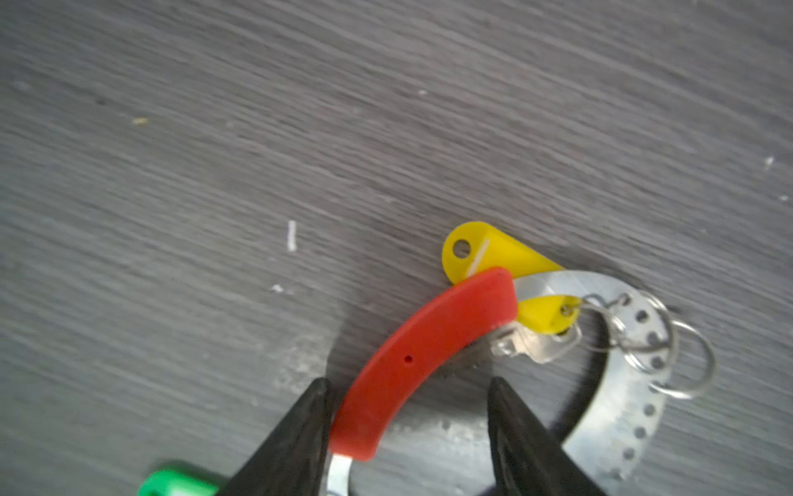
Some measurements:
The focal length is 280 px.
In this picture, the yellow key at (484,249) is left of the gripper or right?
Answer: My answer: right.
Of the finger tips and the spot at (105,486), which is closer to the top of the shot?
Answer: The finger tips are nearer the top of the shot than the spot at (105,486).
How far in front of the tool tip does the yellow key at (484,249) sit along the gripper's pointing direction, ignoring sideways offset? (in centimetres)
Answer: Approximately 2.0 cm.
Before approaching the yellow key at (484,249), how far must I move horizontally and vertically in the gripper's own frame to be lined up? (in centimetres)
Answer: You'd move 2.7 cm right and 4.3 cm up.
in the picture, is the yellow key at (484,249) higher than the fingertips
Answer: Yes.
